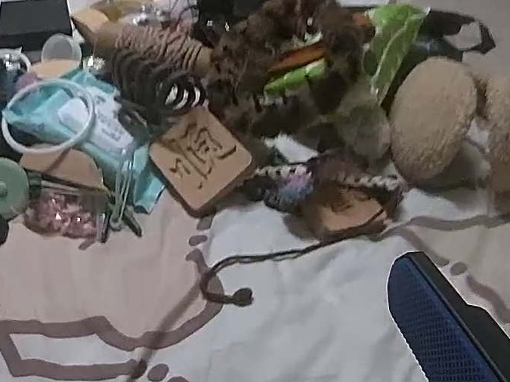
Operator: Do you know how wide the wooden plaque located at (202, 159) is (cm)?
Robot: 6.7 cm
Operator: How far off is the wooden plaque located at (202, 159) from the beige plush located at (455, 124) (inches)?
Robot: 8.0 in
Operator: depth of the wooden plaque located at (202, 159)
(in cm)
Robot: 37.1 cm
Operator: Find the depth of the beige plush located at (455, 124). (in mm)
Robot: 322 mm
